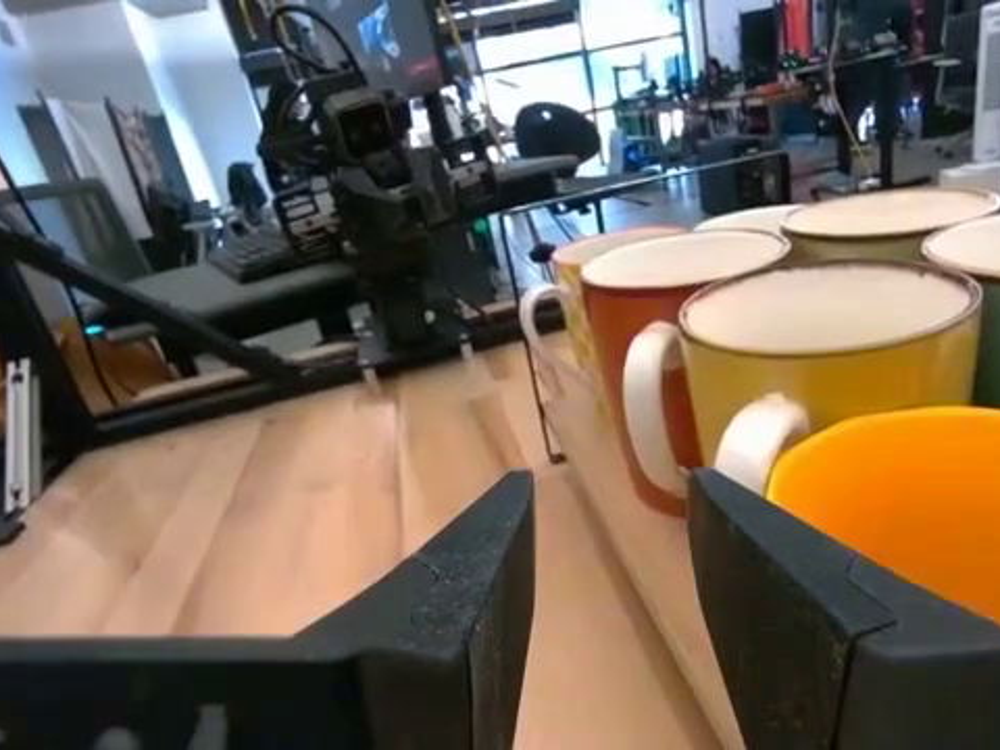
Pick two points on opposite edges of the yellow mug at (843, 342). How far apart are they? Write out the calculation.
Real span ≈ 12.9 cm
Edges: (630, 432), (977, 286)
Span in the image = √((977 − 630)² + (432 − 286)²) = 376 px
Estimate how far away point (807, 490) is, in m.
0.189
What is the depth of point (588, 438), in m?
0.419
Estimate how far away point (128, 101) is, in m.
4.420
